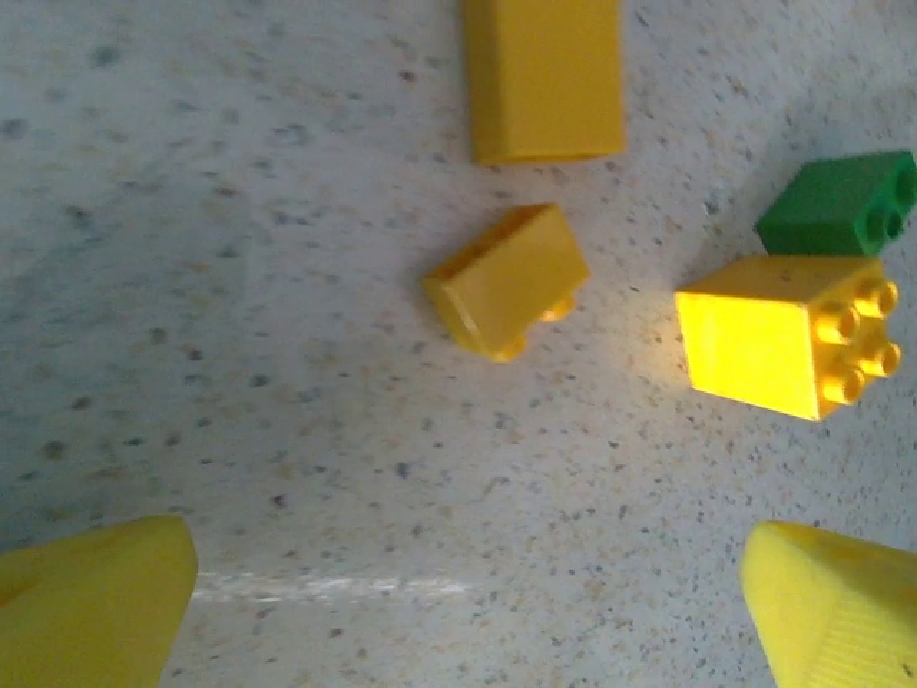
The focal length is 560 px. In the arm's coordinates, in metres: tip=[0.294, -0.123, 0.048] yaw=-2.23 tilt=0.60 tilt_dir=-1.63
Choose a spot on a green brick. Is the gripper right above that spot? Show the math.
Green brick: pixel (843, 205)
Where the gripper would land: (383, 473)
Error right in the picture ≈ 0.127 m
Error up in the picture ≈ 0.063 m
Picture right, in the arm's axes = (cos(yaw), sin(yaw)) = (cos(-2.23), sin(-2.23)) = (-0.612, -0.790)
Picture up, in the arm's axes = (-sin(yaw), cos(yaw)) = (0.790, -0.612)
Move = error right · picture right + error up · picture up = 0.127 · (-0.612, -0.790) + 0.063 · (0.790, -0.612) = (-0.028, -0.139) m
New position = tip + move = (0.294, -0.123) + (-0.028, -0.139) = (0.266, -0.262) m
Distance to move = √((-0.028)² + (-0.139)²) = 0.142 m
Lined up (within 0.02 m)? 0.142 ≥ 0.02, so no
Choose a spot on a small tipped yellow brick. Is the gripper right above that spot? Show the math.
Small tipped yellow brick: pixel (506, 280)
Where the gripper would land: (383, 473)
Error right in the picture ≈ 0.022 m
Error up in the picture ≈ 0.044 m
Picture right, in the arm's axes = (cos(yaw), sin(yaw)) = (cos(-2.23), sin(-2.23)) = (-0.612, -0.790)
Picture up, in the arm's axes = (-sin(yaw), cos(yaw)) = (0.790, -0.612)
Move = error right · picture right + error up · picture up = 0.022 · (-0.612, -0.790) + 0.044 · (0.790, -0.612) = (0.021, -0.044) m
New position = tip + move = (0.294, -0.123) + (0.021, -0.044) = (0.315, -0.167) m
Distance to move = √(0.021² + (-0.044)²) = 0.049 m
Lined up (within 0.02 m)? 0.049 ≥ 0.02, so no
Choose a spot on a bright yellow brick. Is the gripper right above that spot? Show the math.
Bright yellow brick: pixel (785, 334)
Where the gripper would land: (383, 473)
Error right in the picture ≈ 0.092 m
Error up in the picture ≈ 0.030 m
Picture right, in the arm's axes = (cos(yaw), sin(yaw)) = (cos(-2.23), sin(-2.23)) = (-0.612, -0.790)
Picture up, in the arm's axes = (-sin(yaw), cos(yaw)) = (0.790, -0.612)
Move = error right · picture right + error up · picture up = 0.092 · (-0.612, -0.790) + 0.030 · (0.790, -0.612) = (-0.033, -0.091) m
New position = tip + move = (0.294, -0.123) + (-0.033, -0.091) = (0.261, -0.214) m
Distance to move = √((-0.033)² + (-0.091)²) = 0.097 m
Lined up (within 0.02 m)? 0.097 ≥ 0.02, so no
